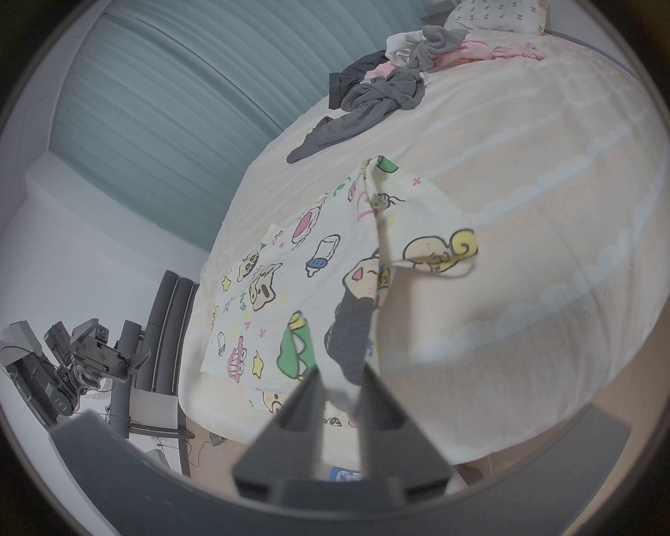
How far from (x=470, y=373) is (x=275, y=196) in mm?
457

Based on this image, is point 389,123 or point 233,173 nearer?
point 389,123

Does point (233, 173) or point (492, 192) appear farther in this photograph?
point (233, 173)

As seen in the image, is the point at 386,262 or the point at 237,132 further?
the point at 237,132

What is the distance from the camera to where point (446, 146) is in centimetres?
15.9

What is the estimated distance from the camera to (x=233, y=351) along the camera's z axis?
5.83 inches

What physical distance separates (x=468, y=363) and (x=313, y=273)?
0.111 meters

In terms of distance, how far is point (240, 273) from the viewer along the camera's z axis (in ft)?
0.673

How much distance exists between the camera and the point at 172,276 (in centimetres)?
149.4

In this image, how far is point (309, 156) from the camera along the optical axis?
1.311ft

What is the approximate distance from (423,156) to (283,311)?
21.5 cm

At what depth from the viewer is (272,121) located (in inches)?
44.08

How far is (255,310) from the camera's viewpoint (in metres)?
0.135

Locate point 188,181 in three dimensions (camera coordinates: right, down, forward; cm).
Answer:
(-136.9, -81.5, 131.1)

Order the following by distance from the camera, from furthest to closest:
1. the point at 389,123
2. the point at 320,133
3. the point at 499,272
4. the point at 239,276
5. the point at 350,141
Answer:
the point at 320,133, the point at 350,141, the point at 389,123, the point at 239,276, the point at 499,272

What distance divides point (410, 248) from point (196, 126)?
71.75 inches

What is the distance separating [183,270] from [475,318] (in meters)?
2.344

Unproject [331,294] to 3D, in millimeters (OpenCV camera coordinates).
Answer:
(-1, 12, 86)

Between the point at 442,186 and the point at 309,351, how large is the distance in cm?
17.3

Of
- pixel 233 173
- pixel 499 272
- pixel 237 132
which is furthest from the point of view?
pixel 233 173

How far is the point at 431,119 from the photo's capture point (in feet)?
0.635

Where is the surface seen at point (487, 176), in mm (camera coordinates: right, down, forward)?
(134, -80, 117)

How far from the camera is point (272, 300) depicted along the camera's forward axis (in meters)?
0.124
